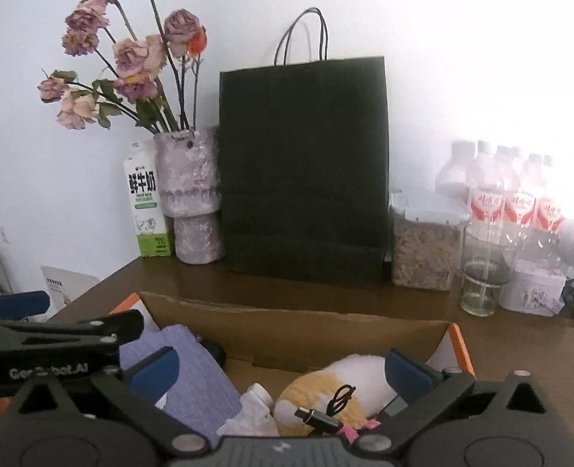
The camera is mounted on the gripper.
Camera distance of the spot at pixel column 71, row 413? The spot at pixel column 71, row 413 sits about 5.1 centimeters away.
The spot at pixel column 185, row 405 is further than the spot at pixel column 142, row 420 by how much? It's 17.2 centimeters farther away.
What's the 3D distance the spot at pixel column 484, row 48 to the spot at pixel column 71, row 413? Roughly 60.2 centimeters.
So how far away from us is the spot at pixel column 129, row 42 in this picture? I'd say 34.2 centimeters.
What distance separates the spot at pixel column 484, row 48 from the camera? Depth: 37.5 centimeters.
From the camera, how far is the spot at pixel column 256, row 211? Roughly 48.3 centimeters.
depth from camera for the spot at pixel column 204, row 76 It's roughly 54.2 centimeters from the lens.
